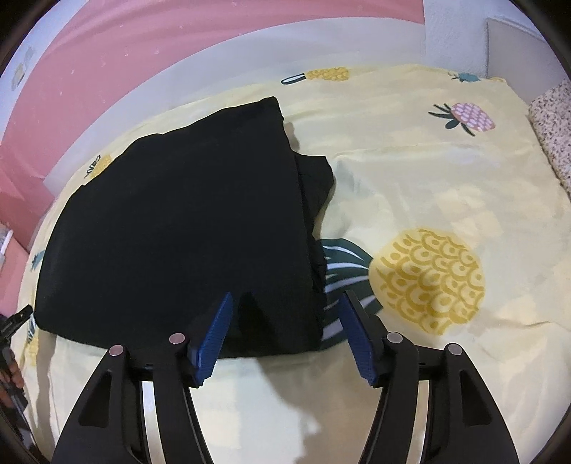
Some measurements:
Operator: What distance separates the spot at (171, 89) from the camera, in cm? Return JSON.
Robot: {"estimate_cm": 47.2}
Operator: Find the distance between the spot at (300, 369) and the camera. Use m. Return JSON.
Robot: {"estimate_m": 0.144}
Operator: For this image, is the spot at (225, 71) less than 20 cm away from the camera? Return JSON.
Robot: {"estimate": false}
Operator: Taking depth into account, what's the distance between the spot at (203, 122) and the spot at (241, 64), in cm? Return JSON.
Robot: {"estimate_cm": 36.3}
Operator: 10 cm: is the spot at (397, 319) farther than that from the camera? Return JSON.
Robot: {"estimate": true}
